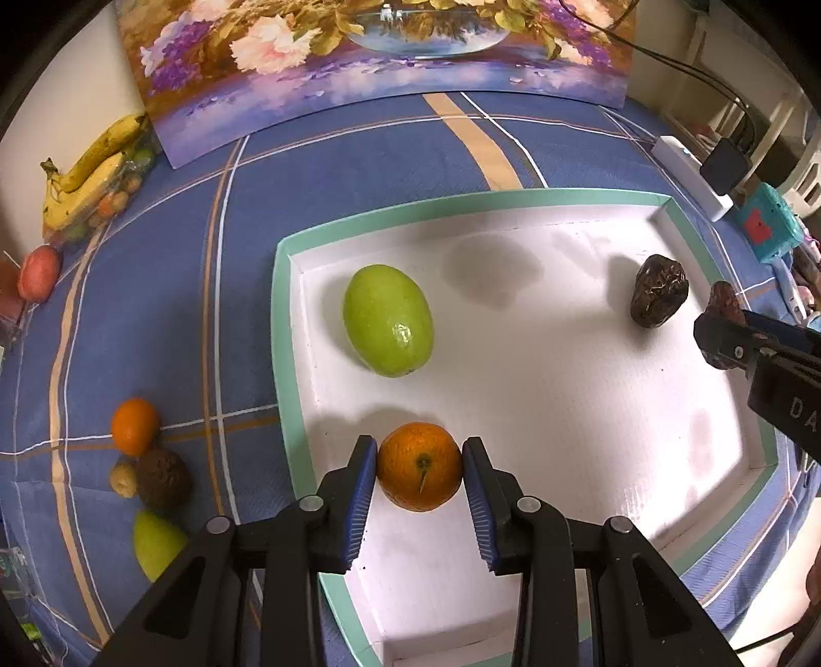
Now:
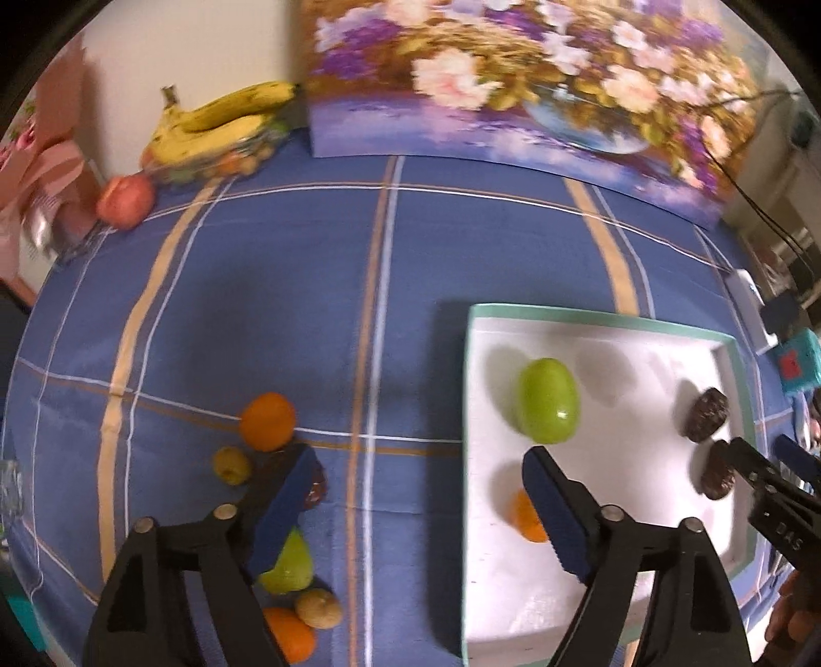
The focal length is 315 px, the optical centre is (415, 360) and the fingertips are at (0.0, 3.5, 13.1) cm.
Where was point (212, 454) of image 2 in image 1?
[109, 473]
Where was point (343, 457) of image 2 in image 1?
[202, 445]
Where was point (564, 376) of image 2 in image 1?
[393, 282]
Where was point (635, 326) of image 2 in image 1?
[519, 203]
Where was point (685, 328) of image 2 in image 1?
[595, 191]
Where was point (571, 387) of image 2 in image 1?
[408, 293]
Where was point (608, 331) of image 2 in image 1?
[480, 218]
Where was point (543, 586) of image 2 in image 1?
[458, 567]
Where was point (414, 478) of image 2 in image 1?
[266, 450]
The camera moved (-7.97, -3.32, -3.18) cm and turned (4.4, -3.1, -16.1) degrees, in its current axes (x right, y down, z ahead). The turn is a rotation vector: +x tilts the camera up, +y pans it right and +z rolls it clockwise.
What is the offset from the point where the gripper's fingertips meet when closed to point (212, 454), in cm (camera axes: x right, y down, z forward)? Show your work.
In image 1: (109, 473)
Lens distortion: too large to triangulate
Depth ≈ 17.3 cm
Right of the camera ≈ -13.6 cm
Down from the camera ≈ 6.3 cm
Offset = (right, down, depth) − fingertips = (-13.6, 6.3, 17.3) − (0.0, 3.5, 13.1) = (-13.6, 2.8, 4.2) cm
Would the fingertips close on that exact spot? no
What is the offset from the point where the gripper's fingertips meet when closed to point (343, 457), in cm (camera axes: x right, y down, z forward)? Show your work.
In image 1: (202, 445)
Lens distortion: too large to triangulate
Depth ≈ 17.9 cm
Right of the camera ≈ -4.3 cm
Down from the camera ≈ 5.8 cm
Offset = (right, down, depth) − fingertips = (-4.3, 5.8, 17.9) − (0.0, 3.5, 13.1) = (-4.3, 2.3, 4.8) cm
Would the fingertips close on that exact spot? no
